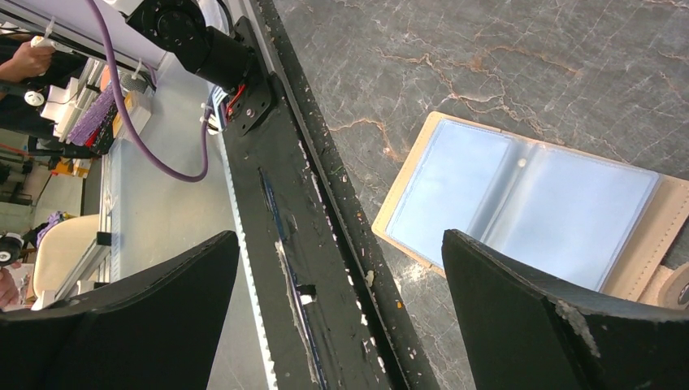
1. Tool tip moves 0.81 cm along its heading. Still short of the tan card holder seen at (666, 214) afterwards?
Yep
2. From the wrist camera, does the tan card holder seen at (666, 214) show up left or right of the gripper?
right
